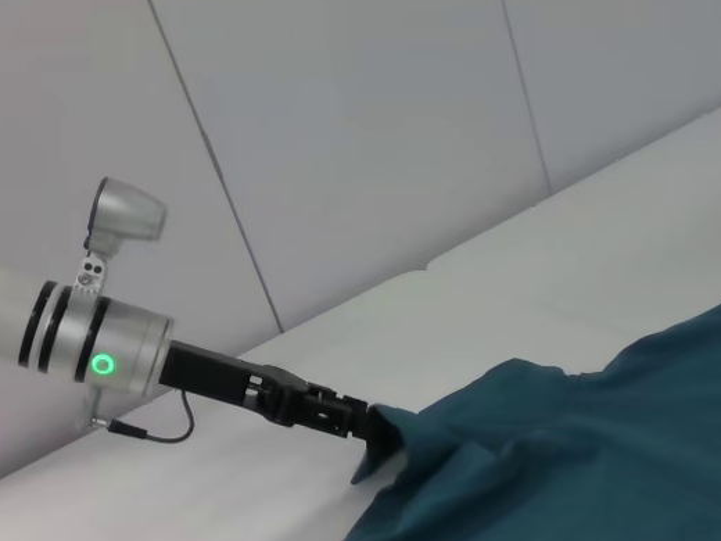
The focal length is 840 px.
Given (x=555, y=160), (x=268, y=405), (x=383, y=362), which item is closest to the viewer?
(x=268, y=405)

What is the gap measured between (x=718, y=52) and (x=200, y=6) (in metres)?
0.712

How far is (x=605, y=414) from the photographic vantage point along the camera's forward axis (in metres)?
0.564

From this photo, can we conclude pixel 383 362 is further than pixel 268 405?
Yes

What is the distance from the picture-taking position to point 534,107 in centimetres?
104.0

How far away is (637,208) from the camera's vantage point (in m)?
0.921

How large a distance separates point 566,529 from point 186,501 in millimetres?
319

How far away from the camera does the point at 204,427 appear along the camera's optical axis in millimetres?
779

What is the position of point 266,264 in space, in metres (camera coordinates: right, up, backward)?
(-0.104, 0.007, -0.931)

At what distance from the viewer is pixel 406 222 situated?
0.995 m

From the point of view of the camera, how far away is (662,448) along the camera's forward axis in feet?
1.693

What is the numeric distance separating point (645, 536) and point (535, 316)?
1.044 ft

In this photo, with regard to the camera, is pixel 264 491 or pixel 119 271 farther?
pixel 119 271

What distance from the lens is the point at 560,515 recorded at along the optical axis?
1.615ft

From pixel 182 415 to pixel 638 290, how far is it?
44.3 centimetres

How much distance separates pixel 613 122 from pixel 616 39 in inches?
4.08

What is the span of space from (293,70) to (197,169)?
14.8cm

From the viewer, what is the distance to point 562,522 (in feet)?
1.597

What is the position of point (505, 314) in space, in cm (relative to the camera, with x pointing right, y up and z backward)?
(13.6, -4.1, -78.6)

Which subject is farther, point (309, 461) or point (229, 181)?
point (229, 181)

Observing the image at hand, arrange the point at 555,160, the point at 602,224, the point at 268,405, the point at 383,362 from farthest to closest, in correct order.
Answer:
the point at 555,160 > the point at 602,224 > the point at 383,362 > the point at 268,405

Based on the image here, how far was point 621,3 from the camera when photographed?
3.483 feet

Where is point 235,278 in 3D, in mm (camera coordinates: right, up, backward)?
(-137, -8, -918)
